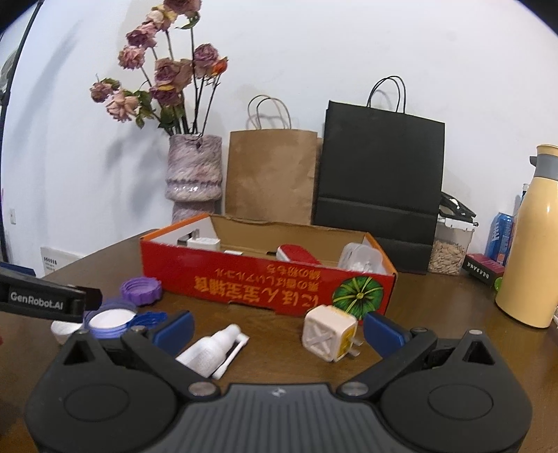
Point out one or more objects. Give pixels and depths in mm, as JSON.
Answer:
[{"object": "red cardboard box", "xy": [265, 284], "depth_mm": 297}, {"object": "brown wooden desk", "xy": [436, 324], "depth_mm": 300}]

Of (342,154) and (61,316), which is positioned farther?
(342,154)

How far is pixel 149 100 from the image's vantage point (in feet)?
1.578

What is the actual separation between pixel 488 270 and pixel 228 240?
592 millimetres

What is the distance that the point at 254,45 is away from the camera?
506 millimetres

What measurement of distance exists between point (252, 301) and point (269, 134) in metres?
0.383

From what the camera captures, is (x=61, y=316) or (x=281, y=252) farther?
(x=281, y=252)

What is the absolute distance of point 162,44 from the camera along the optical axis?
524mm

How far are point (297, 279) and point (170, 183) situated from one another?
1.286 ft

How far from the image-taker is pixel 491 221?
0.537m

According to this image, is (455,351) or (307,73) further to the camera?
(307,73)

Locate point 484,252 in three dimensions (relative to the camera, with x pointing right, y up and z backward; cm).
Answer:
(57.5, -0.1, -56.4)

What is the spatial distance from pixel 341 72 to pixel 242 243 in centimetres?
47.0

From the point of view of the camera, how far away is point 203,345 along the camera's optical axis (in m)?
0.192

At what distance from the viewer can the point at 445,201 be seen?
0.459 meters

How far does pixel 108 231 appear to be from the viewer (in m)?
0.725

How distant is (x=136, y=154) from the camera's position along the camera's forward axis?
0.639 metres

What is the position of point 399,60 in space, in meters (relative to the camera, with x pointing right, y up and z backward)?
(0.295, 0.478, -0.462)
